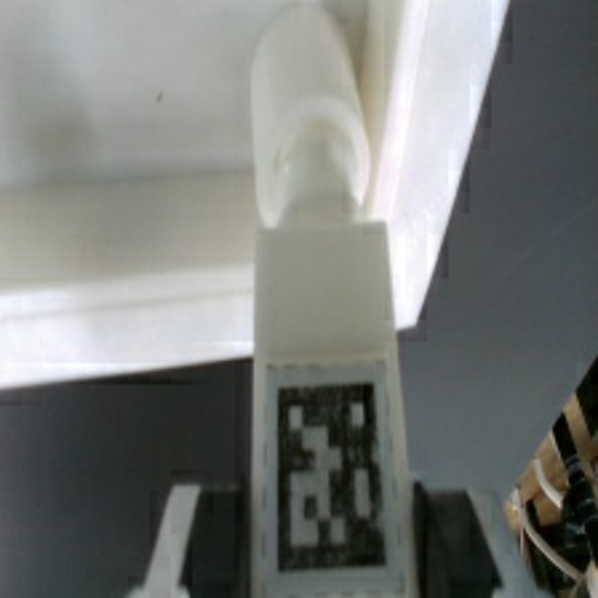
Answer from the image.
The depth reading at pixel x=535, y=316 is 22.5 centimeters.
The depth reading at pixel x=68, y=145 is 13.3 centimeters.
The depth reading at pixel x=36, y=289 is 12.4 centimeters.
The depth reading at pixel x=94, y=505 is 25.1 centimeters.
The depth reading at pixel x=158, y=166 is 14.2 centimeters.
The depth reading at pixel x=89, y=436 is 21.6 centimeters.
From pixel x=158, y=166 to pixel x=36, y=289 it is 4.2 centimeters.
